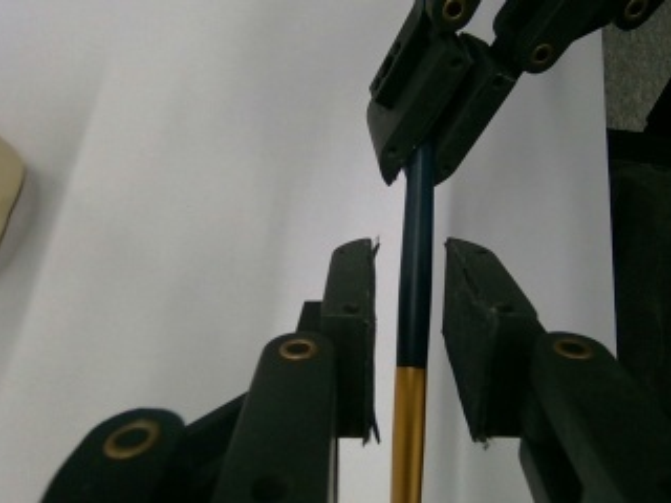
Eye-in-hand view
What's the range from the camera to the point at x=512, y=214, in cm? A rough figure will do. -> 21
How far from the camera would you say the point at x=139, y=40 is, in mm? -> 263
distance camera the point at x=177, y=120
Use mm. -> 245
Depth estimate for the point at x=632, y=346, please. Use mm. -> 290
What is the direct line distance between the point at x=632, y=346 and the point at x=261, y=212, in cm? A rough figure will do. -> 26
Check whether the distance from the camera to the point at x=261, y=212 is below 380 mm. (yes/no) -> yes
